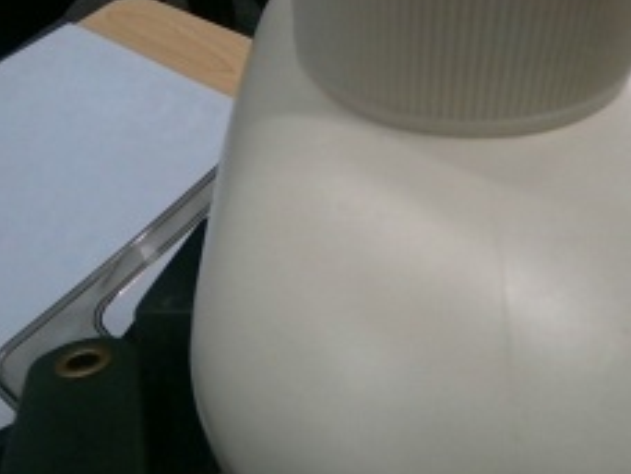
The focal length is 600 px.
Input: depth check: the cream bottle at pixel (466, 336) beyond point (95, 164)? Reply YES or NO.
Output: NO
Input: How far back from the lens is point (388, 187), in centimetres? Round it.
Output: 7 centimetres
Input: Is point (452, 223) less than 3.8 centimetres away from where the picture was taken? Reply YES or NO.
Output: NO
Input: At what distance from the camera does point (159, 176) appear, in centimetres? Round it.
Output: 36 centimetres
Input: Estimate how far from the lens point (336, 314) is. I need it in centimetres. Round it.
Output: 6 centimetres
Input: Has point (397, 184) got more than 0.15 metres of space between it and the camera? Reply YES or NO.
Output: NO
